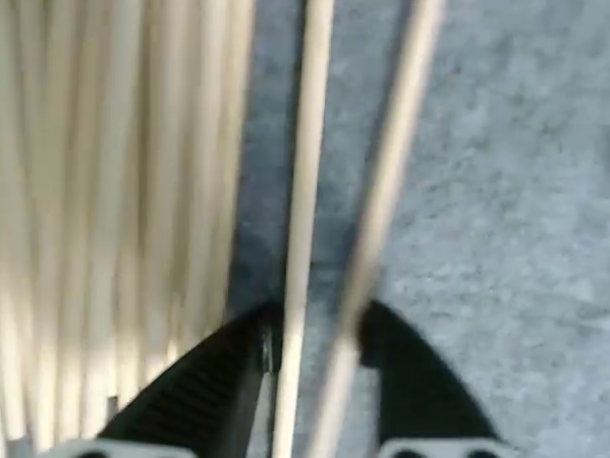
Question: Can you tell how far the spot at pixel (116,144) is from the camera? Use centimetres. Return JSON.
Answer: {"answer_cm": 9.9}

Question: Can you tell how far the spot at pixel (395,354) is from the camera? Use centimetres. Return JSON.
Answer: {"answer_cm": 9.9}

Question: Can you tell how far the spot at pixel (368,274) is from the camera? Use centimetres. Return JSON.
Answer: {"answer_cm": 11.6}

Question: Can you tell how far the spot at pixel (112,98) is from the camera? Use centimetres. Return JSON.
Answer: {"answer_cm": 9.8}

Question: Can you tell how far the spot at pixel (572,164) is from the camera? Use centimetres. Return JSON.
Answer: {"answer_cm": 10.7}

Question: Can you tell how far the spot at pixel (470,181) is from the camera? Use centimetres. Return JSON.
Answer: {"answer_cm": 10.8}

